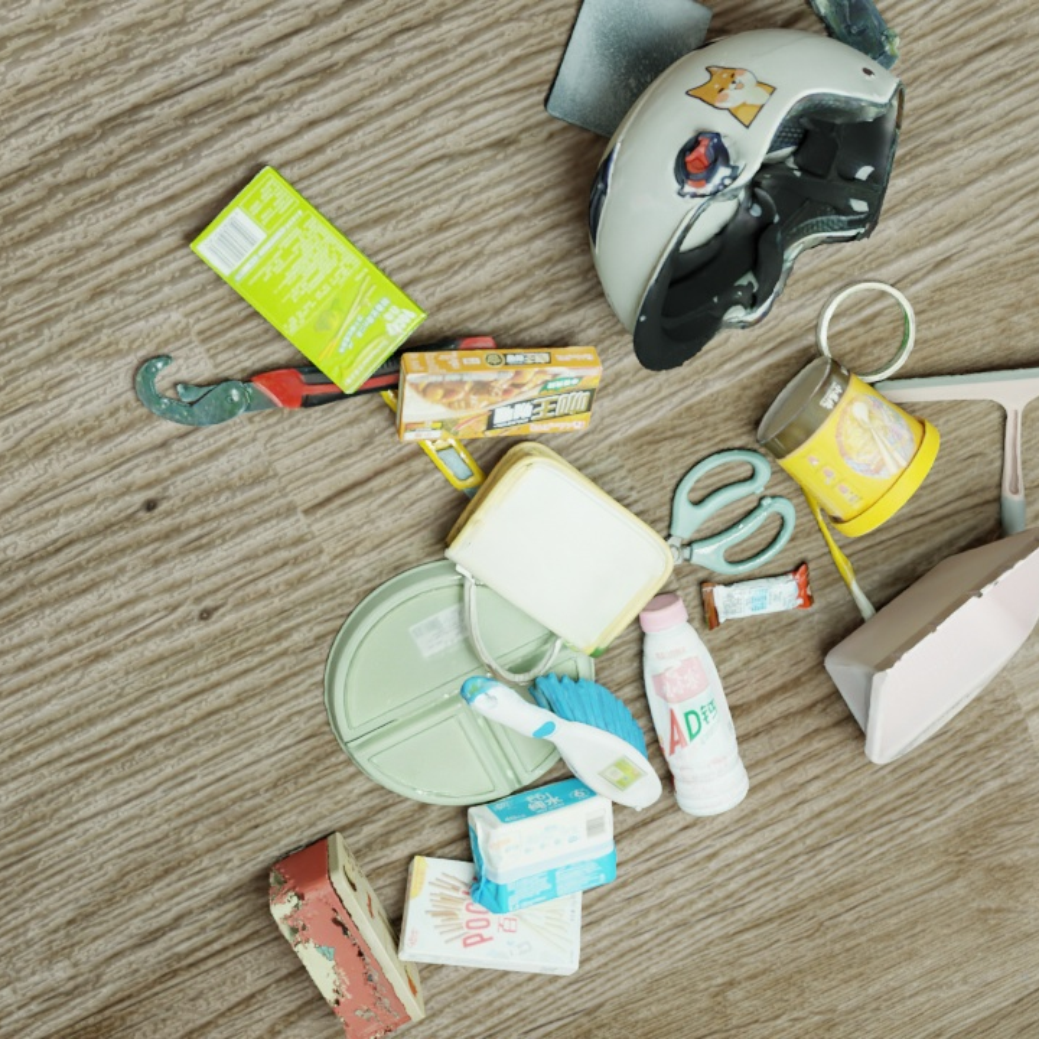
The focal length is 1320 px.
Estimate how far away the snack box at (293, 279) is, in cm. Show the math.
Edge pixels: (227, 204), (389, 357)
Real size ≈ 16.6 cm
Size in pixels = √((389 - 227)² + (357 - 204)²) = 223 px
Distance = focal length × real size / size in pixels = 1320 × 16.6 / 223 = 98.3 cm
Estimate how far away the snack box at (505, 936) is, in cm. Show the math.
Edge pixels: (404, 906), (581, 926)
Real size ≈ 15.8 cm
Size in pixels = √((581 - 404)² + (926 - 906)²) = 178 px
Distance = focal length × real size / size in pixels = 1320 × 15.8 / 178 = 117.2 cm
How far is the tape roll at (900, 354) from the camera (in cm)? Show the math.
Edge pixels: (867, 280), (867, 383)
Real size ≈ 8.8 cm
Size in pixels = 383 - 280 = 103 px
Distance = focal length × real size / size in pixels = 1320 × 8.8 / 103 = 112.8 cm
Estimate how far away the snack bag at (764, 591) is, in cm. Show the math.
Edge pixels: (703, 607), (808, 584)
Real size ≈ 9.6 cm
Size in pixels = √((808 - 703)² + (607 - 584)²) = 107 px
Distance = focal length × real size / size in pixels = 1320 × 9.6 / 107 = 118.4 cm
